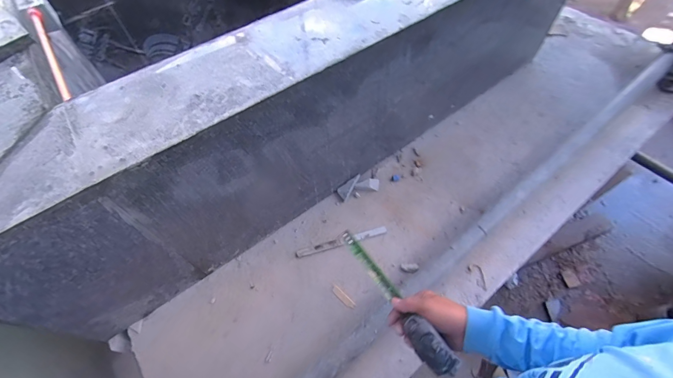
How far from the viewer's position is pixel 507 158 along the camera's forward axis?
2.967 feet

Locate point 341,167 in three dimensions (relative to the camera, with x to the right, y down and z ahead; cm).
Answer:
(1.3, -5.4, 79.2)

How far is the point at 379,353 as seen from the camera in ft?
2.169

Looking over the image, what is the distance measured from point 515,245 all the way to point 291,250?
0.558 m

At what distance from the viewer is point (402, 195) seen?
0.857 m

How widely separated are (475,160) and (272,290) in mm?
668

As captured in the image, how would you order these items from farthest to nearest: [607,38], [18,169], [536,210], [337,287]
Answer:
[607,38] > [536,210] > [337,287] > [18,169]

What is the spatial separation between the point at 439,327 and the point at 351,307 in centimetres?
27.7

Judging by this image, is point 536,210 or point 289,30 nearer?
point 289,30

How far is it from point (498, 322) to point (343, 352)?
0.308 m

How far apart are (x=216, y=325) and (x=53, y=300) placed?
29.6 cm

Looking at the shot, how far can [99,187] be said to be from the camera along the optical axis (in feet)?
1.384

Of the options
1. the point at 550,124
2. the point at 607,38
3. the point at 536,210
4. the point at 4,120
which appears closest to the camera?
the point at 4,120

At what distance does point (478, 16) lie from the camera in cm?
76.9

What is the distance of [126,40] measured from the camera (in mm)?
1422

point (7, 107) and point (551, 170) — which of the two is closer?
point (7, 107)

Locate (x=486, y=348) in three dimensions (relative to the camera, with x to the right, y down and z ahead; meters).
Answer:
(0.215, 0.229, 0.443)

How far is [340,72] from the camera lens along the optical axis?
55.7 centimetres

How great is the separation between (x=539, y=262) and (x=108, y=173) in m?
1.741

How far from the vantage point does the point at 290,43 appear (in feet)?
1.836

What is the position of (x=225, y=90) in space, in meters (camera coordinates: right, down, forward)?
(-0.180, -0.161, 0.502)

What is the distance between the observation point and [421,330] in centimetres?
44.4

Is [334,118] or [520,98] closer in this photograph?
[334,118]
